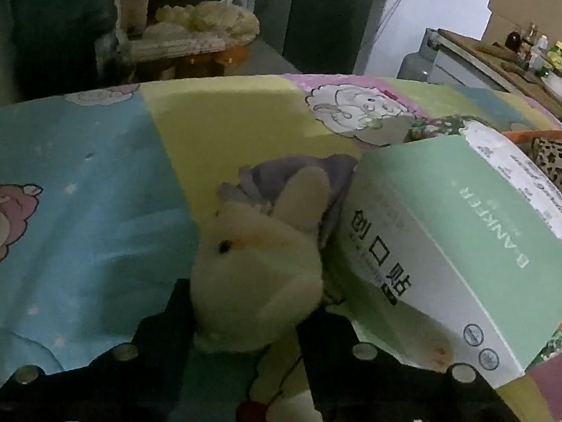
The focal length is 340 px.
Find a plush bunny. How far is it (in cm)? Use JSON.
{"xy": [257, 272], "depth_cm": 9.2}
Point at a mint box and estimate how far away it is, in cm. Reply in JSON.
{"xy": [456, 254], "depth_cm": 8.4}
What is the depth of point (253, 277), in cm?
9.2
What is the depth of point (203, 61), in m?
0.800
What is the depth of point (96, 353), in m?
0.113
